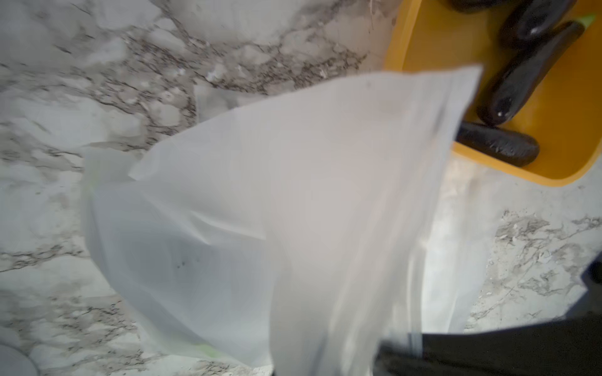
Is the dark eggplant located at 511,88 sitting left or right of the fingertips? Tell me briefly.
To reach the dark eggplant located at 511,88, the hand has to go right.
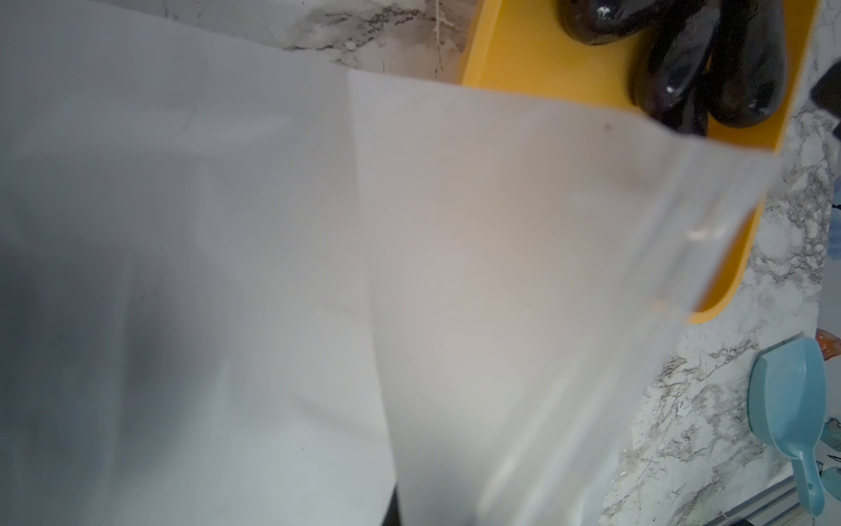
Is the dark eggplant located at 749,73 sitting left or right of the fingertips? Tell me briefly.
To reach the dark eggplant located at 749,73, the hand has to go right.
